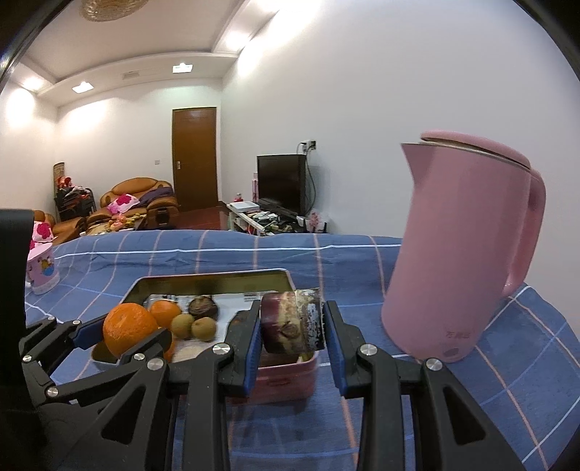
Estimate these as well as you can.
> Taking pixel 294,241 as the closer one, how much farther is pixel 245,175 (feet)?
8.4 feet
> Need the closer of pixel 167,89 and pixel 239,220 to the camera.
pixel 239,220
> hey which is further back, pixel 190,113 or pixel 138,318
pixel 190,113
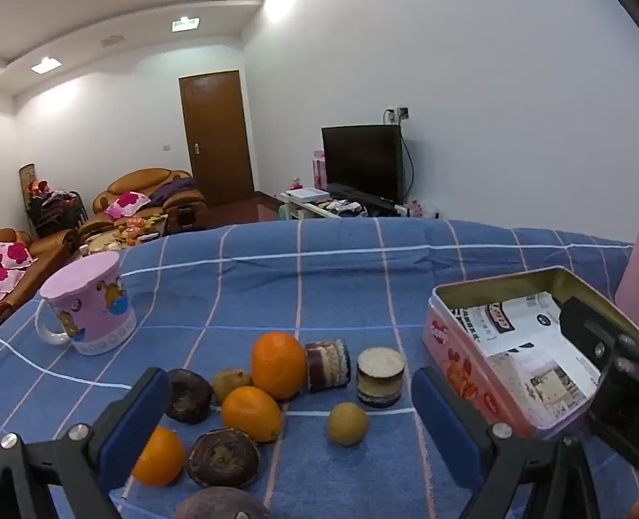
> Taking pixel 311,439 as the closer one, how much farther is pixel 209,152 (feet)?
12.2 feet
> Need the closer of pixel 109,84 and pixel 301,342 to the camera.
pixel 301,342
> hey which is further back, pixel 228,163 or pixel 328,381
pixel 228,163
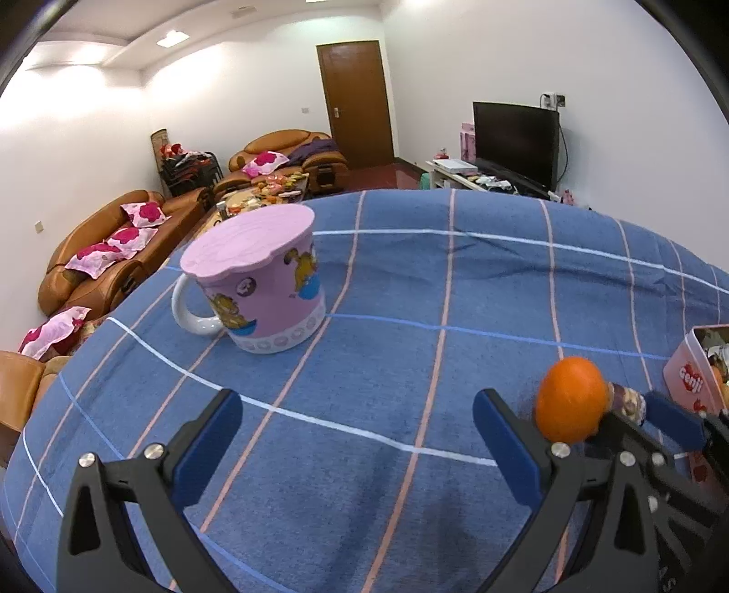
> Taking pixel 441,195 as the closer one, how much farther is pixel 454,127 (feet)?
6.0 feet
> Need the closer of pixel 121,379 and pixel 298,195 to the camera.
pixel 121,379
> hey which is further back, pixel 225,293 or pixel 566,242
pixel 566,242
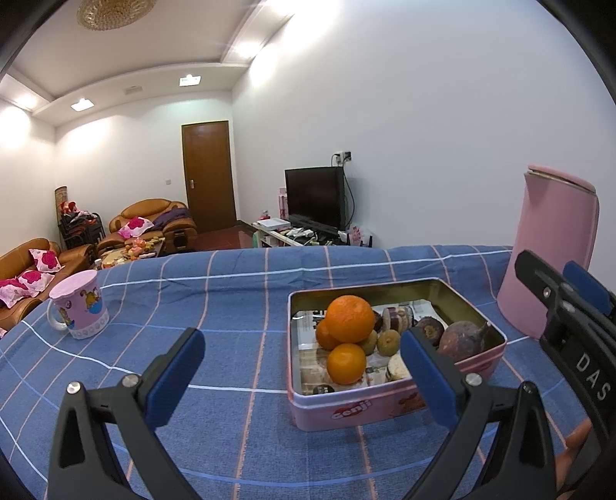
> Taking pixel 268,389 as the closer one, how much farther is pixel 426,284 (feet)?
0.3 feet
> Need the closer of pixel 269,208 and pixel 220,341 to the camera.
pixel 220,341
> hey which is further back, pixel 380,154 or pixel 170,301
pixel 380,154
